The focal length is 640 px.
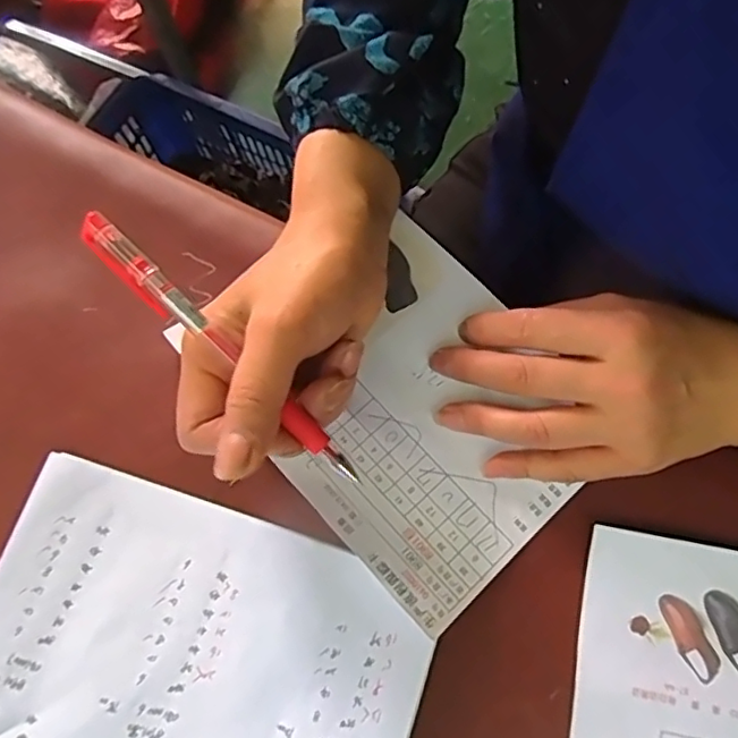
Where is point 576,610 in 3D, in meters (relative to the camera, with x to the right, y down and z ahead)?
(0.099, 0.115, 0.303)

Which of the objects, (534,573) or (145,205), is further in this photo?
(145,205)

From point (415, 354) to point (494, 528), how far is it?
0.324ft

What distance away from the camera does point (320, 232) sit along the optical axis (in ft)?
0.938

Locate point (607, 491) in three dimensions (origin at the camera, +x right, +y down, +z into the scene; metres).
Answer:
(0.119, 0.061, 0.315)

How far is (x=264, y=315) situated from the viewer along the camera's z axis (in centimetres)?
26.6

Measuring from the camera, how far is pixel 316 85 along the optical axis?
0.312 meters

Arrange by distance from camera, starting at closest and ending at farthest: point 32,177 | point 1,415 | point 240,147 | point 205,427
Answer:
point 205,427 → point 1,415 → point 32,177 → point 240,147

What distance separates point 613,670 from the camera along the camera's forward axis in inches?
11.64

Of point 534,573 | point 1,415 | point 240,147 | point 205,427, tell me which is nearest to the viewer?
point 205,427

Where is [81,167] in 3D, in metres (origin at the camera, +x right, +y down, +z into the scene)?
(-0.173, -0.122, 0.392)

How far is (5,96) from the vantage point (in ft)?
1.358

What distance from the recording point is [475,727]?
0.948 feet

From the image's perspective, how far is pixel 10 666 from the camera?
1.020ft

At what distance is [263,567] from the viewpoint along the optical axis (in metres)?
0.319

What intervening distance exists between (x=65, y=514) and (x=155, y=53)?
124.4 centimetres

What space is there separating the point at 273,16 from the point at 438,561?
1.443 meters

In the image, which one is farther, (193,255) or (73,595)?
(193,255)

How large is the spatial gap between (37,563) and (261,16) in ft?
4.689

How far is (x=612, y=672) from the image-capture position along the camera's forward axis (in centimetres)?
29.5

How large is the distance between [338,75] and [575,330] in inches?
6.60

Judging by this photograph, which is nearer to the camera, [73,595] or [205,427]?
[205,427]

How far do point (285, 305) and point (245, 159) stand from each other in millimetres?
831
